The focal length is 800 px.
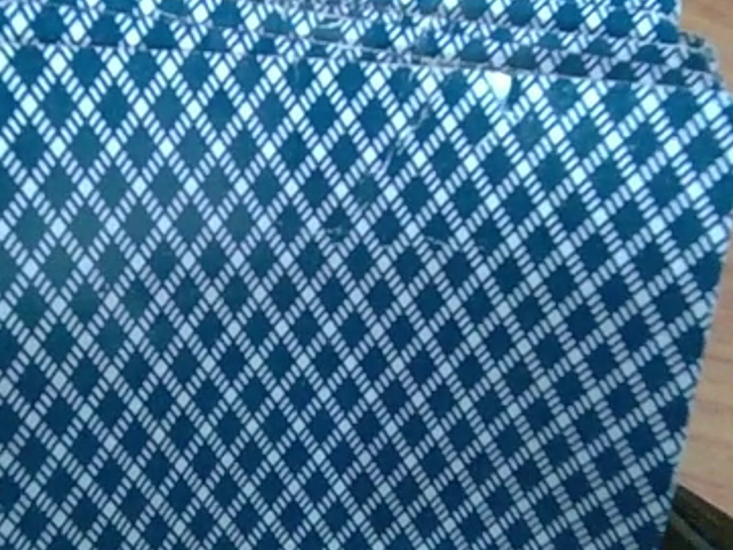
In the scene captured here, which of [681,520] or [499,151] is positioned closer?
[499,151]

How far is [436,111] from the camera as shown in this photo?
0.204 ft

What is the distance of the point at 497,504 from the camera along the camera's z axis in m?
0.08

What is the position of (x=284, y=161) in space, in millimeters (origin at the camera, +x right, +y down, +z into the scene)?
(-6, -9, 61)

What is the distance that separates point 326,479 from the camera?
0.07 m

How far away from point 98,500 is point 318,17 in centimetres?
4.4

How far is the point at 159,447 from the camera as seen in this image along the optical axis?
0.219 ft

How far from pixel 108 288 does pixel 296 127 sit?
0.76 inches

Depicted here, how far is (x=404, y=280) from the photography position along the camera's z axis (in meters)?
0.07

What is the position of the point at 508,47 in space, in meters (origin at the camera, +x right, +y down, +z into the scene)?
(0.012, -0.019, 0.067)

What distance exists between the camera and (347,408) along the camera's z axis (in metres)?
0.07

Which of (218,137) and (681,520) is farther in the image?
(681,520)

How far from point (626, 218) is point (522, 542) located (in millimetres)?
32

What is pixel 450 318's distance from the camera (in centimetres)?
6.8

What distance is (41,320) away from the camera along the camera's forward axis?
0.06 meters

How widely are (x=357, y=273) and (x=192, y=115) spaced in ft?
0.06

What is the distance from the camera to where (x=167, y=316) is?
0.06m

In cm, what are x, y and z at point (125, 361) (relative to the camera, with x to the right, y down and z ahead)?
(-2.0, 0.7, 6.4)

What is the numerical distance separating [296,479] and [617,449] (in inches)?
1.16

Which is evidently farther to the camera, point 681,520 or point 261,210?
point 681,520
